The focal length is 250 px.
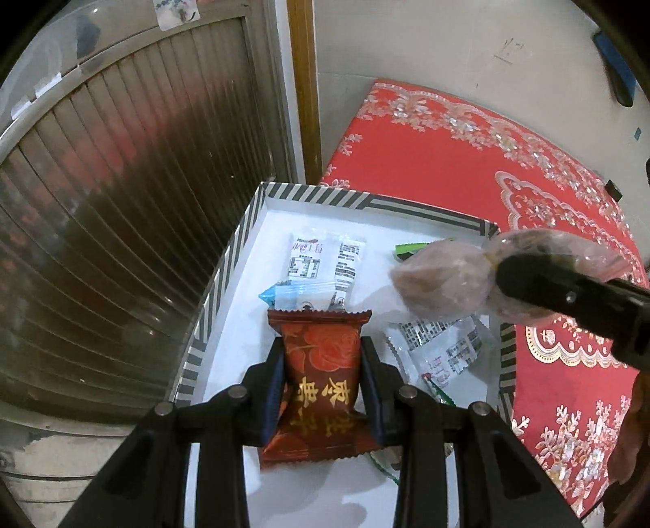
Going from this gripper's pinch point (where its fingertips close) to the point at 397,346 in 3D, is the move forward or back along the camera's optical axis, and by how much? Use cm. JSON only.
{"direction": "forward", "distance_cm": 3.2}

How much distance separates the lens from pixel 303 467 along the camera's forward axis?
5.35 inches

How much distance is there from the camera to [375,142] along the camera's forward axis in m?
0.296

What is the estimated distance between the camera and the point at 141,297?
0.878 ft

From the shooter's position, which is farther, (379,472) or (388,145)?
(388,145)

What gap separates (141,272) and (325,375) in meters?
0.291

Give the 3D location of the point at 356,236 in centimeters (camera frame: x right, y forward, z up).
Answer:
(3.2, 21.8, 3.8)

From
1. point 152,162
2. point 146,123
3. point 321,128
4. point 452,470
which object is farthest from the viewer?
point 321,128

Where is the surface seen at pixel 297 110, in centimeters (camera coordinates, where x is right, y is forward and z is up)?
(-5.8, 51.9, 42.4)

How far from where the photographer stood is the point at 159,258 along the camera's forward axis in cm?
28.9

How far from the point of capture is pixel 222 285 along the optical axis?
173 mm

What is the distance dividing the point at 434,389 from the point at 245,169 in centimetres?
47.8

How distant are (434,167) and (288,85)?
1.381 ft

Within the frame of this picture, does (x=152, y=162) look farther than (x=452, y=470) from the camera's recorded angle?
Yes

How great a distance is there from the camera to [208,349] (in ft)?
0.536

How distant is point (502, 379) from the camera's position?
137mm

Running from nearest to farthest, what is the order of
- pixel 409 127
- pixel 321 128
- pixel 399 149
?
pixel 399 149 → pixel 409 127 → pixel 321 128

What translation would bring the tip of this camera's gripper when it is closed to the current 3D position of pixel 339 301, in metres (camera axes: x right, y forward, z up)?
(0.013, 0.039, 0.020)

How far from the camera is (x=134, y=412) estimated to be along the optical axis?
25.9 centimetres

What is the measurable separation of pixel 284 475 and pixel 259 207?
218 mm

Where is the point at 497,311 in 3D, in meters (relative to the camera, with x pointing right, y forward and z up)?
(0.080, 0.091, -0.014)

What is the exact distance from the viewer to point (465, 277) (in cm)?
8.2

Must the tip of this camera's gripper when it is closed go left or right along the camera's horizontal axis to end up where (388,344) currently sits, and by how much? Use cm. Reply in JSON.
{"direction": "right", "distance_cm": 4.9}

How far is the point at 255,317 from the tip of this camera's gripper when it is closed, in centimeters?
7.6

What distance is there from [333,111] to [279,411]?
2.386ft

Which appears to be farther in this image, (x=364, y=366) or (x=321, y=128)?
(x=321, y=128)

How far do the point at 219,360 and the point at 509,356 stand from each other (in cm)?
21.8
